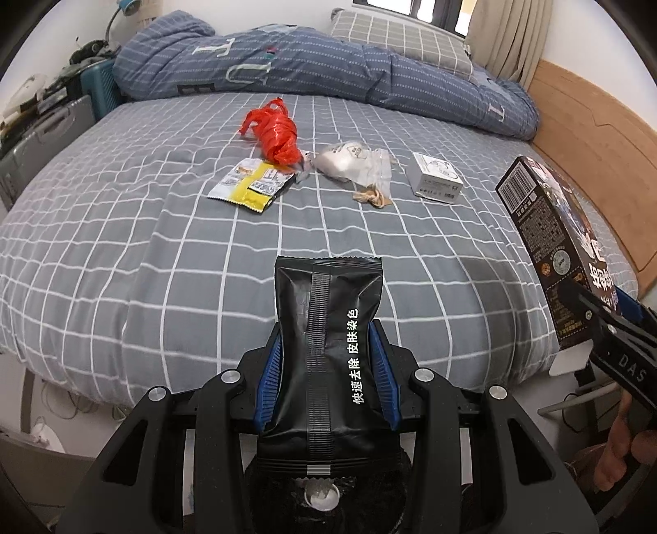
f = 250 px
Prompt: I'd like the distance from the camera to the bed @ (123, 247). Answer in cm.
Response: It's 21.1 centimeters away.

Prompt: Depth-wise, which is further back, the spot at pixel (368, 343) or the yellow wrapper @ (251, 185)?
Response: The yellow wrapper @ (251, 185), by depth.

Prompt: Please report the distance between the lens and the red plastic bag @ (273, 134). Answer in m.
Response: Approximately 0.309 meters.

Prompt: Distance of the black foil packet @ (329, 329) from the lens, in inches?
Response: Close to 4.7 inches.

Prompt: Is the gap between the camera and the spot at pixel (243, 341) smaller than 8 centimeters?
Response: nope

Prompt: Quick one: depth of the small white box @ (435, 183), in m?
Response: Depth: 0.323 meters.

